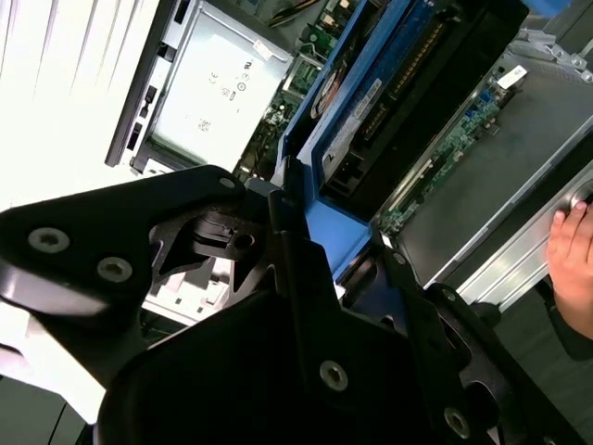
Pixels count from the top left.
nearer item, pixel 89,142 vs pixel 477,296: pixel 89,142
pixel 434,267 depth from viewpoint (cm): 39.6
depth of pixel 523,170 (cm): 34.6
pixel 68,53 farther than pixel 362,368 by (cm): 35.4
sensor-to-pixel 73,302 distance (cm): 6.3
